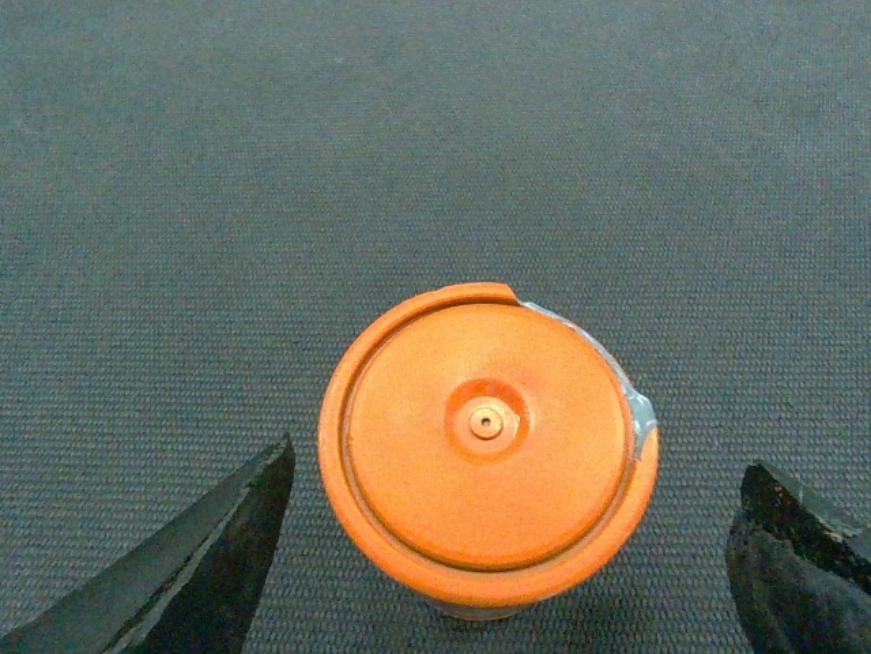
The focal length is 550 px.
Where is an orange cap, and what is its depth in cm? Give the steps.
Pixel: (487, 466)
Edge pixels: (365, 331), (599, 565)
Span in the image = √((599 - 365)² + (565 - 331)²) = 331 px
Real span ≈ 4.7 cm
Depth = focal length × real span / span in the image = 550 × 4.7 / 331 = 7.8 cm
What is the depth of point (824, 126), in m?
0.224
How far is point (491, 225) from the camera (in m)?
0.198
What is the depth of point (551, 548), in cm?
6.8
